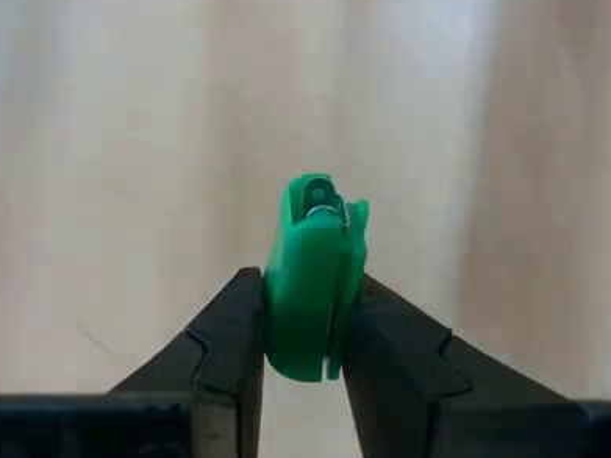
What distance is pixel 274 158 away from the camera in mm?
153

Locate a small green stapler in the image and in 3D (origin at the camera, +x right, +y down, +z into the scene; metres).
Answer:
[310, 266], at (0.001, 0.006, 0.084)

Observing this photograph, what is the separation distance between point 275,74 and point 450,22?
51mm

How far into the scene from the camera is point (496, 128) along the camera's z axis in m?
0.146

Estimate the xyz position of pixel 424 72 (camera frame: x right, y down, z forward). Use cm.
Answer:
(3.3, -4.5, 14.7)

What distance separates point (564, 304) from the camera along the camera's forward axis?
0.150 metres

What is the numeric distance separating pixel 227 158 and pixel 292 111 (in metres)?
0.024

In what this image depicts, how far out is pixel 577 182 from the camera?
0.146m

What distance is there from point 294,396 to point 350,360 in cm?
7.2

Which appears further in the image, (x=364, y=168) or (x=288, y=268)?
(x=364, y=168)

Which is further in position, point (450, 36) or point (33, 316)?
point (33, 316)

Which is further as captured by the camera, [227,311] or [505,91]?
[505,91]

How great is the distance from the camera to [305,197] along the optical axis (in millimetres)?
87

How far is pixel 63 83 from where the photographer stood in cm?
15.6

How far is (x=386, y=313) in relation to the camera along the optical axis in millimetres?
85

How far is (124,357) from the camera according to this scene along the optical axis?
16.4cm

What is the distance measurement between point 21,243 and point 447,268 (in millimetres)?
138

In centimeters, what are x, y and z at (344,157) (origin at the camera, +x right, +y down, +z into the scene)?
(1.1, -2.1, 15.1)
